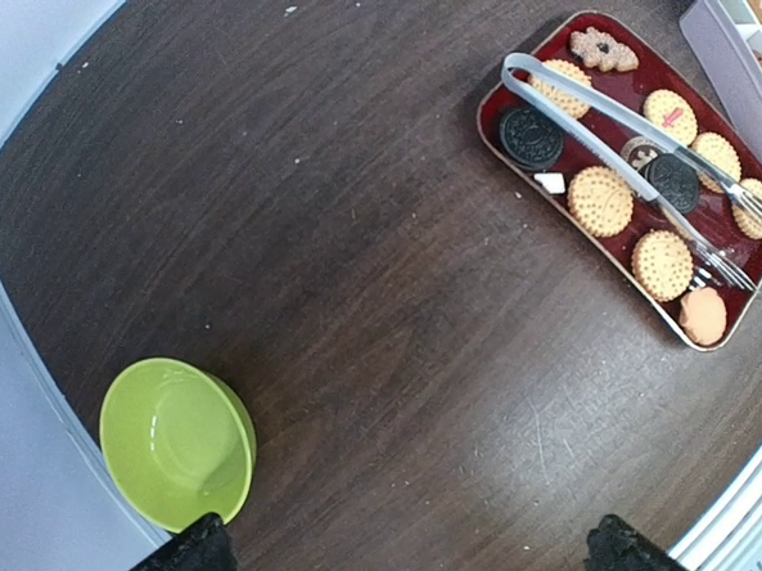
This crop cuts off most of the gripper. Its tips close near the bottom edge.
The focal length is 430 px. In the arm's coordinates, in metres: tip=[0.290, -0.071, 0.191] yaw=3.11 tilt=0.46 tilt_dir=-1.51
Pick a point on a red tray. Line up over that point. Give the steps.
Red tray: pixel (712, 217)
Spot straight below the gripper: (422, 412)
Offset right in the image ≈ 0.221 m
Offset up in the image ≈ 0.138 m
Image right, in the arm's axes = (cos(yaw), sin(yaw)) = (cos(3.11), sin(3.11)) = (-1.000, 0.032)
Image up, in the arm's axes = (-sin(yaw), cos(yaw)) = (-0.032, -1.000)
Move = offset right × image right + offset up × image up = 0.221 × (-1.000, 0.032) + 0.138 × (-0.032, -1.000) = (-0.225, -0.131) m
New position = tip + move = (0.290, -0.071) + (-0.225, -0.131) = (0.065, -0.202) m
Length of the move = √((-0.225)² + (-0.131)²) = 0.260 m
Lined up already (within 0.02 m)? 0.260 ≥ 0.02, so no
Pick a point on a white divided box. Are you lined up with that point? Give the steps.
White divided box: pixel (724, 31)
Spot straight below the gripper: (422, 412)
Offset right in the image ≈ 0.239 m
Offset up in the image ≈ 0.285 m
Image right, in the arm's axes = (cos(yaw), sin(yaw)) = (cos(3.11), sin(3.11)) = (-1.000, 0.032)
Image up, in the arm's axes = (-sin(yaw), cos(yaw)) = (-0.032, -1.000)
Move = offset right × image right + offset up × image up = 0.239 × (-1.000, 0.032) + 0.285 × (-0.032, -1.000) = (-0.248, -0.277) m
New position = tip + move = (0.290, -0.071) + (-0.248, -0.277) = (0.042, -0.348) m
Length of the move = √((-0.248)² + (-0.277)²) = 0.372 m
Lined up (within 0.02 m)? 0.372 ≥ 0.02, so no
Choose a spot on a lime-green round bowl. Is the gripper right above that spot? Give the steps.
Lime-green round bowl: pixel (179, 444)
Spot straight below the gripper: (422, 412)
Offset right in the image ≈ -0.169 m
Offset up in the image ≈ -0.028 m
Image right, in the arm's axes = (cos(yaw), sin(yaw)) = (cos(3.11), sin(3.11)) = (-1.000, 0.032)
Image up, in the arm's axes = (-sin(yaw), cos(yaw)) = (-0.032, -1.000)
Move = offset right × image right + offset up × image up = -0.169 × (-1.000, 0.032) + (-0.028) × (-0.032, -1.000) = (0.170, 0.023) m
New position = tip + move = (0.290, -0.071) + (0.170, 0.023) = (0.460, -0.048) m
Length of the move = √(0.170² + 0.023²) = 0.172 m
Lined up (within 0.02 m)? 0.172 ≥ 0.02, so no
